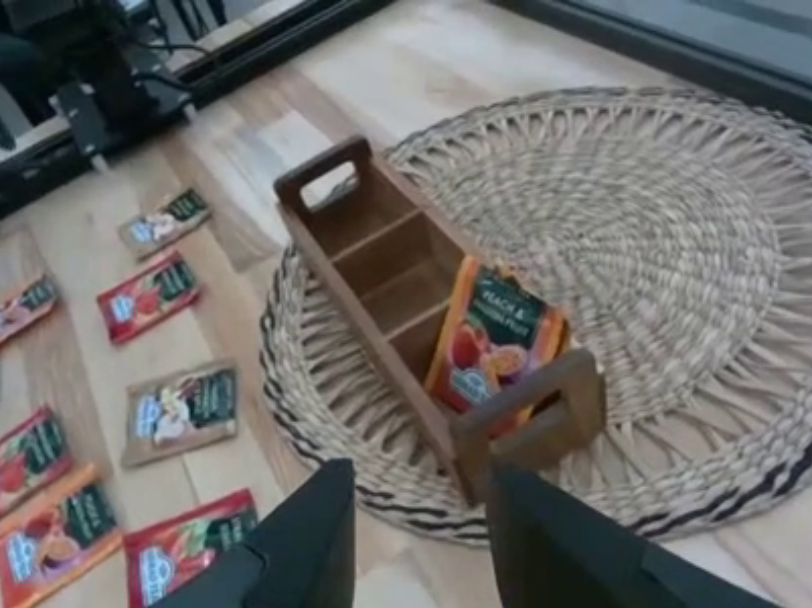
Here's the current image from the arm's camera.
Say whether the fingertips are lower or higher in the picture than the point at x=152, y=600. higher
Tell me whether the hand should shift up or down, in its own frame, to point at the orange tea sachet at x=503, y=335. down
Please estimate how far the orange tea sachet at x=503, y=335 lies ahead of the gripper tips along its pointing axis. ~201 mm
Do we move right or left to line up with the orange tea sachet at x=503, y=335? right
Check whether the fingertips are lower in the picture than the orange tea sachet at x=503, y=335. yes
